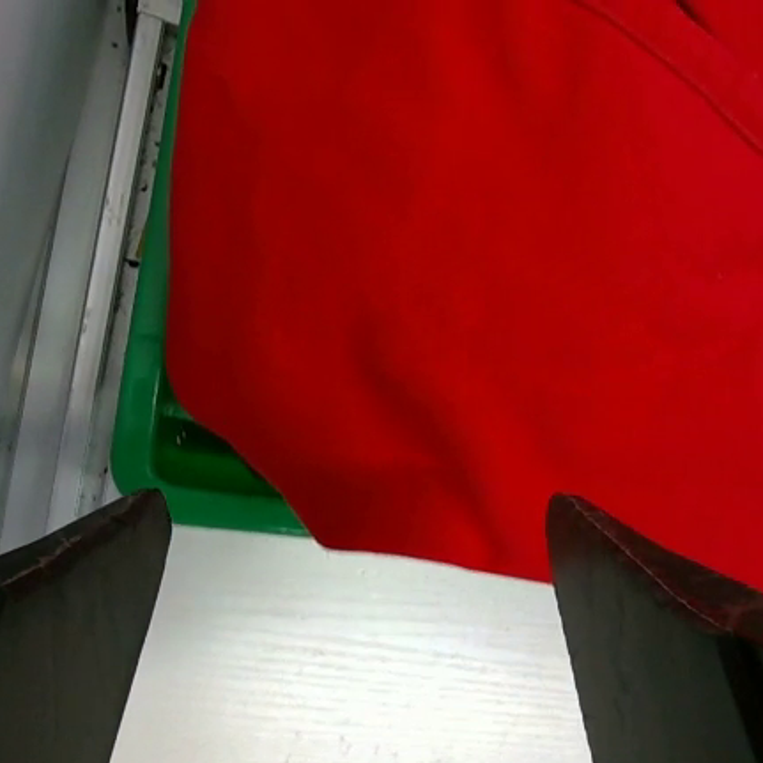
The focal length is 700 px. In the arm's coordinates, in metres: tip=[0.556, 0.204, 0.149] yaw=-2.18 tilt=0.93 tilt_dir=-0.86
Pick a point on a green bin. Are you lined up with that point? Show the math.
Green bin: at (190, 457)
Going straight down, the gripper lands at: (311, 493)
Error right in the image: about -0.031 m
Error up in the image: about 0.009 m
Image right, in the arm's axes = (cos(yaw), sin(yaw)) = (cos(-2.18), sin(-2.18)) = (-0.572, -0.820)
Image up, in the arm's axes = (-sin(yaw), cos(yaw)) = (0.820, -0.572)
Move = error right * image right + error up * image up = -0.031 * (-0.572, -0.820) + 0.009 * (0.820, -0.572) = (0.025, 0.020) m
Target = tip + move = (0.556, 0.204) + (0.025, 0.020) = (0.581, 0.224) m
Length of the move = sqrt(0.025^2 + 0.020^2) = 0.032 m
Lined up (within 0.02 m)? 0.032 >= 0.02, so no
